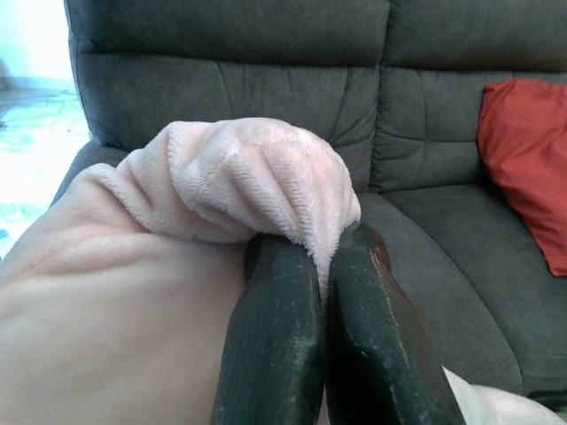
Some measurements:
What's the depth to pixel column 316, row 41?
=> Around 80.4 cm.
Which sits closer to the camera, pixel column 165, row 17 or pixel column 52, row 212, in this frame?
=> Pixel column 52, row 212.
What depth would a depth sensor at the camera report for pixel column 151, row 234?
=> Around 10.8 cm.
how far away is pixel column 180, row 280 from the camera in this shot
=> Around 10.3 cm.
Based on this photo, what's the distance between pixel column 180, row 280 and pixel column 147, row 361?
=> Around 2.3 cm.
